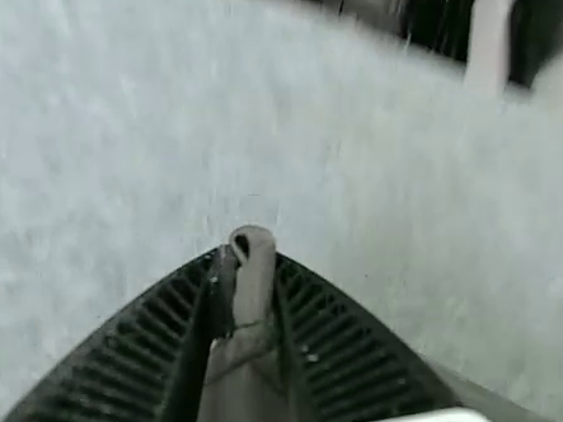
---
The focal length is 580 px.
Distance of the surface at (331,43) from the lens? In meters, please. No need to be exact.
0.42 m
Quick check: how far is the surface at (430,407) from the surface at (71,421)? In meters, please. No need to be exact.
0.05 m
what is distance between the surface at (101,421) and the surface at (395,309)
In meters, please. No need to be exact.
0.30 m
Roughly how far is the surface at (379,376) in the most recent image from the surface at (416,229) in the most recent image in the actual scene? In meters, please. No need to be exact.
0.30 m
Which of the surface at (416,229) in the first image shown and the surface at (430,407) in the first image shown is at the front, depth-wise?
the surface at (430,407) in the first image shown
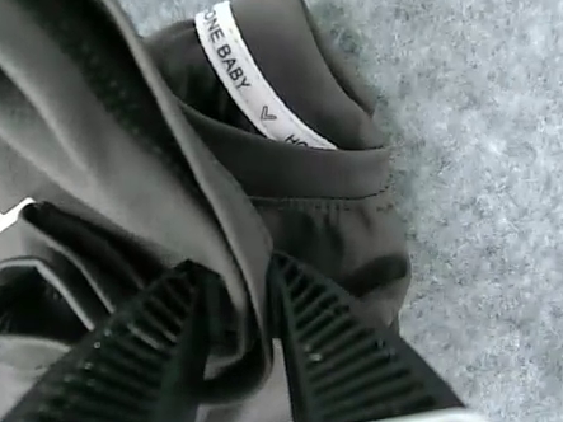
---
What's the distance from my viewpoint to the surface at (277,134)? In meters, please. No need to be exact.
0.15 m
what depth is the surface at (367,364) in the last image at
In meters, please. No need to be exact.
0.09 m
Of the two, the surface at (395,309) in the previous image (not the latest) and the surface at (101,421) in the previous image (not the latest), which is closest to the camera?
the surface at (101,421) in the previous image (not the latest)
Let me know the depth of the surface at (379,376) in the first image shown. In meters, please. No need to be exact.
0.09 m
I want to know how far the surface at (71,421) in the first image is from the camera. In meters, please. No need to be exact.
0.08 m
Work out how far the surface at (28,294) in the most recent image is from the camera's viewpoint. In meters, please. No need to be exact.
0.16 m
